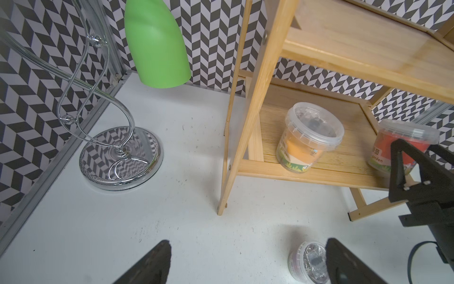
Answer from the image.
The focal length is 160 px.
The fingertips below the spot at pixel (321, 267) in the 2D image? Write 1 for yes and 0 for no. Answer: 0
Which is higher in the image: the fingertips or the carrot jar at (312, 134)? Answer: the carrot jar at (312, 134)
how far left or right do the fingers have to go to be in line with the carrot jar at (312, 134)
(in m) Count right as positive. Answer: 0.077
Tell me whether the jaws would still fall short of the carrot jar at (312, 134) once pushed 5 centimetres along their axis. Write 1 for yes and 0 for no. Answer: 1
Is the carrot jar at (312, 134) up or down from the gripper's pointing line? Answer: up
